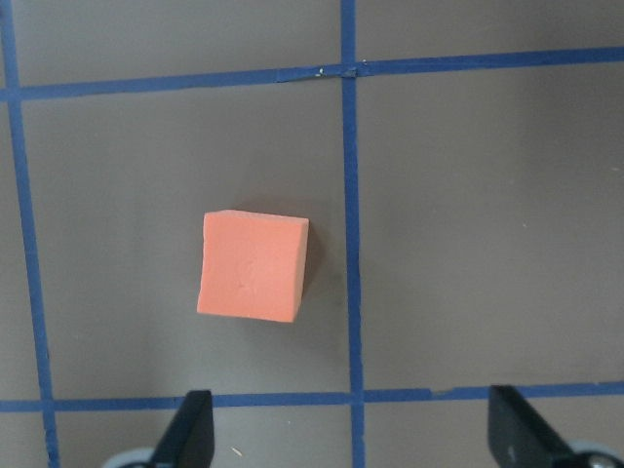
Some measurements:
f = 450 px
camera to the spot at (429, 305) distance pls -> Approx. 327 mm.
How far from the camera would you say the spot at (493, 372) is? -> Approx. 330 mm.
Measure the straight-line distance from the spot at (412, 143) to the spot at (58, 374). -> Approx. 316 mm.
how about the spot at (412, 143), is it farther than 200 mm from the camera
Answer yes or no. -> Yes.
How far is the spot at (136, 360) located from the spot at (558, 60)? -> Approx. 369 mm.
